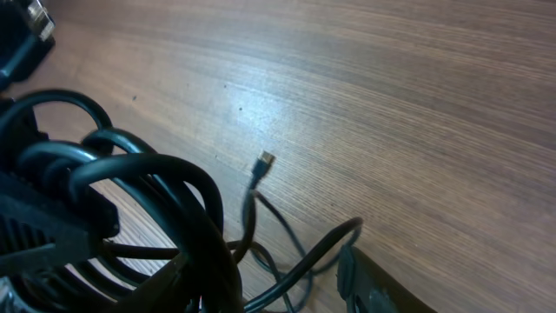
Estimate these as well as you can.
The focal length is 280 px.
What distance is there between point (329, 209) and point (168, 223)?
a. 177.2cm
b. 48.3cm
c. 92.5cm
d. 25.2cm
d
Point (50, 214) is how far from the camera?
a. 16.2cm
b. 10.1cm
b
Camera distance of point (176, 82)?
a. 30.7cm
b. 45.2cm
b
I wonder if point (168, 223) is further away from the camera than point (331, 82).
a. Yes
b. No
b
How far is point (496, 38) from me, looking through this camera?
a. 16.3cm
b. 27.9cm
b
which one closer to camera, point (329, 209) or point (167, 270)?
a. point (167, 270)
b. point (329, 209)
a
